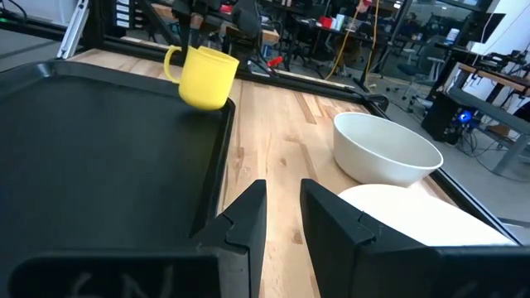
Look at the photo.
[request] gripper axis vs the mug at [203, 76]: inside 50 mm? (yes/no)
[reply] No
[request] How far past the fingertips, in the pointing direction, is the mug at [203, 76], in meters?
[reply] Around 0.339 m
